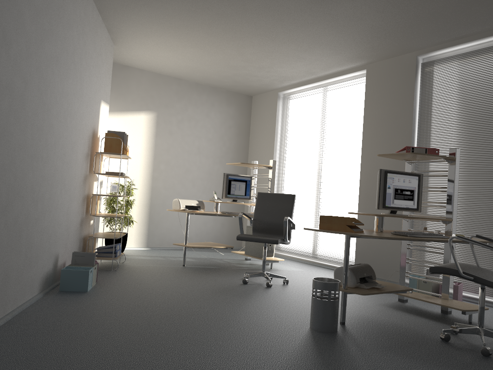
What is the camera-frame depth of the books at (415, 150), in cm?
415.2
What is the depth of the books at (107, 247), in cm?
529.4
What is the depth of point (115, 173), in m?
5.414
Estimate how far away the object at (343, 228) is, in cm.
360.4
